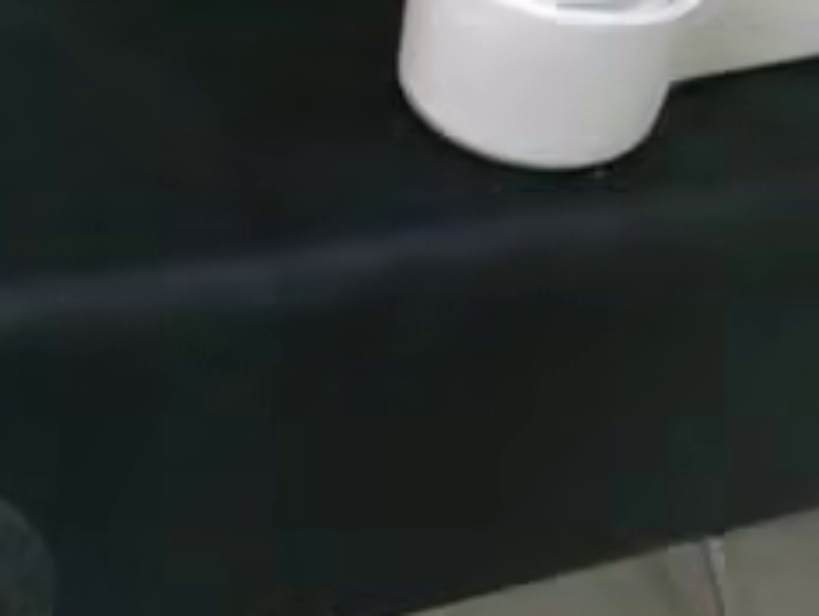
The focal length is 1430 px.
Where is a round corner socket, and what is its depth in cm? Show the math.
Location: (537, 82)
Edges: (407, 20), (669, 83)
Apparent span = √((669 - 407)² + (83 - 20)²) = 269 px
True span ≈ 4.9 cm
Distance from the camera = focal length · true span / apparent span = 1430 · 4.9 / 269 = 26.0 cm
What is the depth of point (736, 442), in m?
0.294
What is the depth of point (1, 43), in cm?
27.1
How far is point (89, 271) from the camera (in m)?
0.229
